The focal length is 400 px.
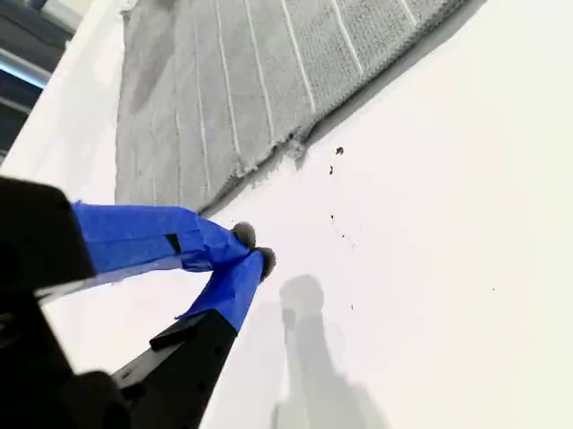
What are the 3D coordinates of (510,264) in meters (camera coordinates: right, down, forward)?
(0.059, 0.014, 0.108)

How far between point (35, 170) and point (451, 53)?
0.60m

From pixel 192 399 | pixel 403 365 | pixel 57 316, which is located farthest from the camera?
pixel 57 316

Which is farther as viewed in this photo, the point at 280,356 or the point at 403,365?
the point at 280,356

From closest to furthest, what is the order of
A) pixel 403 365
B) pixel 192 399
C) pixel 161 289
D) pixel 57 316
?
pixel 192 399 → pixel 403 365 → pixel 161 289 → pixel 57 316

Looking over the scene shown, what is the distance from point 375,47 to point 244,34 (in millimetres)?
114

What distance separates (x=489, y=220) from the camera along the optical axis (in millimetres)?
115

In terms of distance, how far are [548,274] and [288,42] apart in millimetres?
164

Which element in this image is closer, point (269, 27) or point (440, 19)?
point (440, 19)

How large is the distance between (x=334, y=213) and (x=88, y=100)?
1.430 ft

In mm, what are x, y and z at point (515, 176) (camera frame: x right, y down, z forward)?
(63, -11, 114)

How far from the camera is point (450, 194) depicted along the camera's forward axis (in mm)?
125

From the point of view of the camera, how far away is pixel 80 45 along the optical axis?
0.63 m

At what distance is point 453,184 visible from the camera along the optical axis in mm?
126

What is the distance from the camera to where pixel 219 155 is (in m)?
0.22

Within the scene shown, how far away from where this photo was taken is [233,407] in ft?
0.52

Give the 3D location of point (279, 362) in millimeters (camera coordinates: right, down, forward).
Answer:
(-4, 55, 150)

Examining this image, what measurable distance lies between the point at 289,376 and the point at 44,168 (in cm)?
51.4

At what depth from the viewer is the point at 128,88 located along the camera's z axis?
381 millimetres

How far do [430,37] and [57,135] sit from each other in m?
0.53

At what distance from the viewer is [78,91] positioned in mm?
537

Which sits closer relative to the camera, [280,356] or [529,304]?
[529,304]

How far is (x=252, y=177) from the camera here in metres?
0.20
